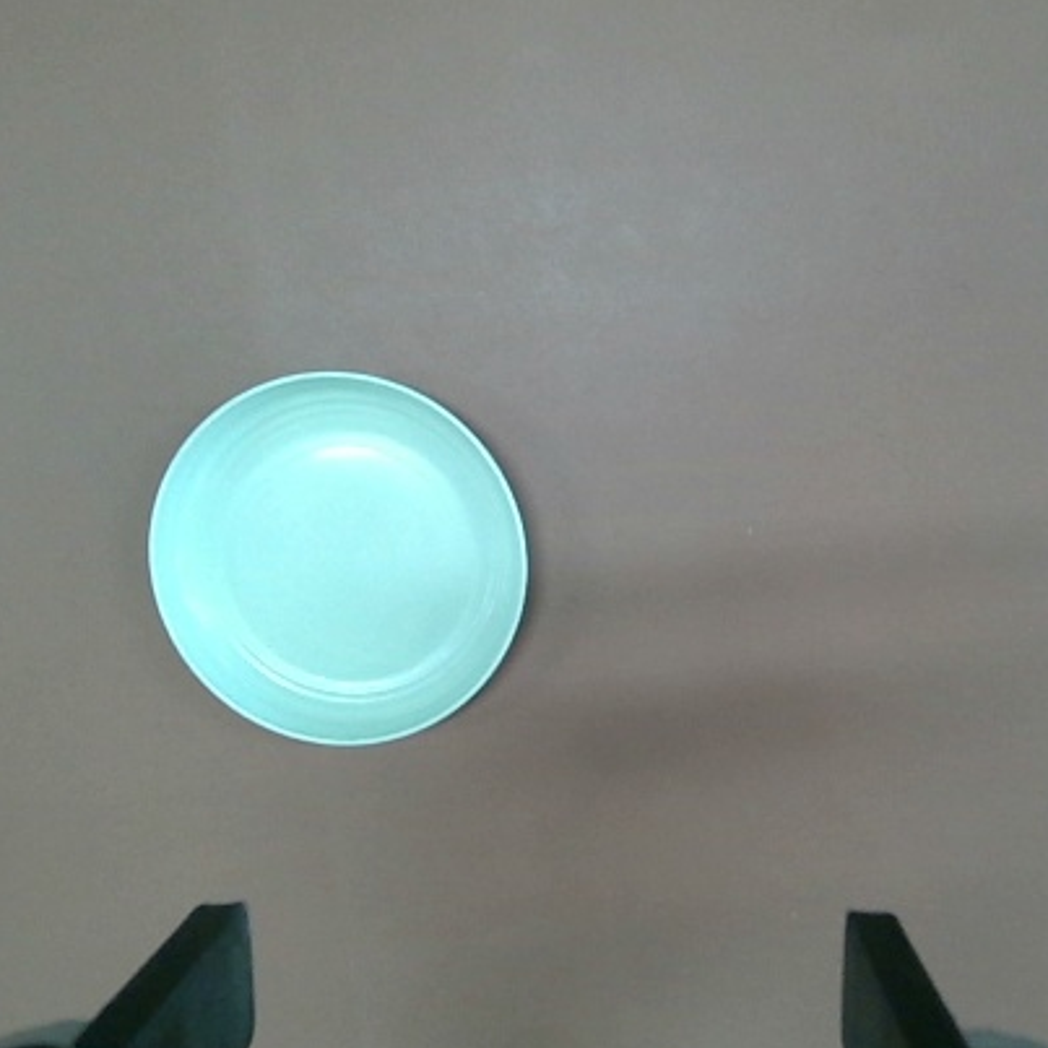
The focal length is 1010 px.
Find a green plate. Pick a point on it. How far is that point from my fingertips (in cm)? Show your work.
Where the fingertips would meet: pixel (556, 932), depth ~ 16.4 cm
Green plate: pixel (341, 557), depth ~ 54.6 cm
Forward = object depth - fingertip depth = 54.6 - 16.4 = 38.2 cm
Right of the fingertips ~ -14.2 cm
Down from the fingertips ~ -6.4 cm
Distance = sqrt(forward**2 + right**2 + down**2) = sqrt(38.2**2 + (-14.2)**2 + (-6.4)**2) = 41.3 cm
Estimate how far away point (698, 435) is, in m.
0.54
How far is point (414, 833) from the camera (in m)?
0.58
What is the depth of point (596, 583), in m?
0.55
